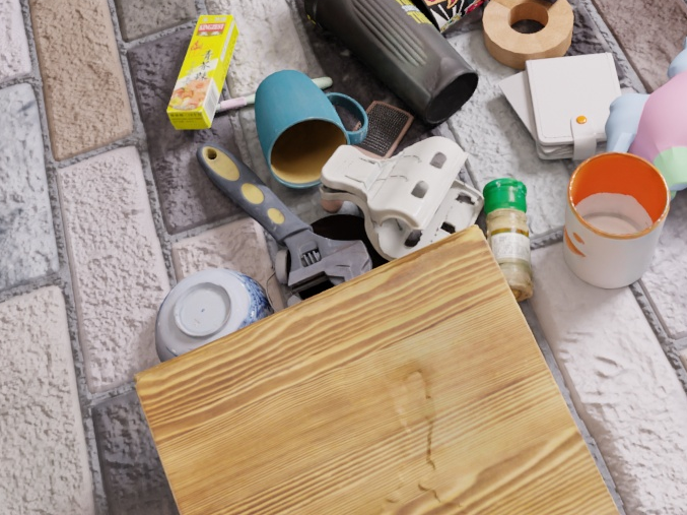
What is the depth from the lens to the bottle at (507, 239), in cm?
84.8
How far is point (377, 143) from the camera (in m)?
0.926
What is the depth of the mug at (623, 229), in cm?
80.8
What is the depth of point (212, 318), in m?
0.820
